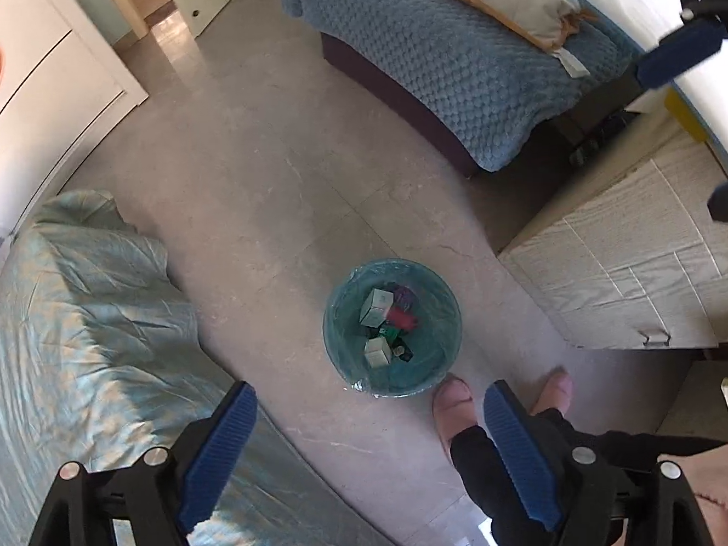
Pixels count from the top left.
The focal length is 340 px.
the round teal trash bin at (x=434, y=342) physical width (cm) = 23.9
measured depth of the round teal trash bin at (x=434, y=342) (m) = 0.641
